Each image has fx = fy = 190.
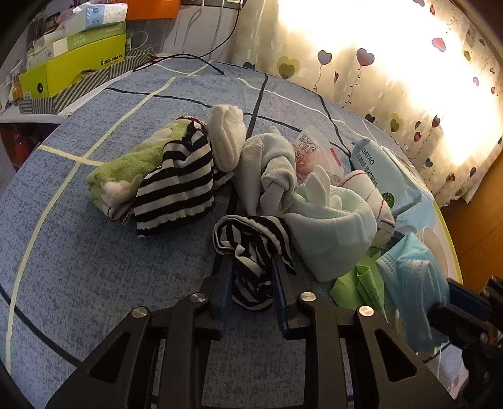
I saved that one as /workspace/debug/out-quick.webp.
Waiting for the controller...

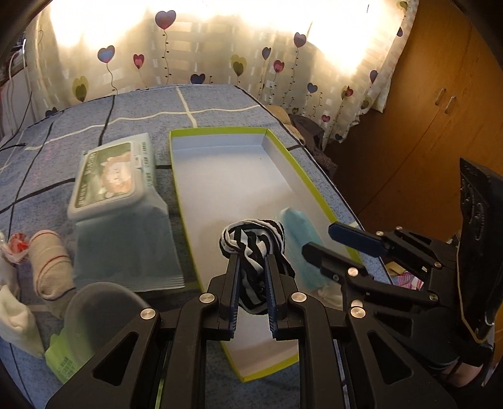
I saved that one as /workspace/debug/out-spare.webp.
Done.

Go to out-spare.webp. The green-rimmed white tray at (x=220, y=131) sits 25.9 cm from the camera.
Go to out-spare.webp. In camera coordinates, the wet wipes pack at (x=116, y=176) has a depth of 11.8 cm.
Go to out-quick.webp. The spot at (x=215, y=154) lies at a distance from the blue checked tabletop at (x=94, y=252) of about 11.1 cm.
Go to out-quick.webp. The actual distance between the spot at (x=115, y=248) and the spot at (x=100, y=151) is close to 11.2 cm.
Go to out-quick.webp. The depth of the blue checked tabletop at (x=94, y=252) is 10.0 cm.
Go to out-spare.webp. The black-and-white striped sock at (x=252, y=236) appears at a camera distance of 13.1 cm.
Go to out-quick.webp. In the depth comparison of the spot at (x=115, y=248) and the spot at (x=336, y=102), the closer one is the spot at (x=115, y=248).
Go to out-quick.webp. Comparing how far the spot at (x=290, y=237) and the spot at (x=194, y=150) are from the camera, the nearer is the spot at (x=194, y=150).
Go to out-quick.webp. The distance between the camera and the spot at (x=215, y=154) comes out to 12.7 cm.
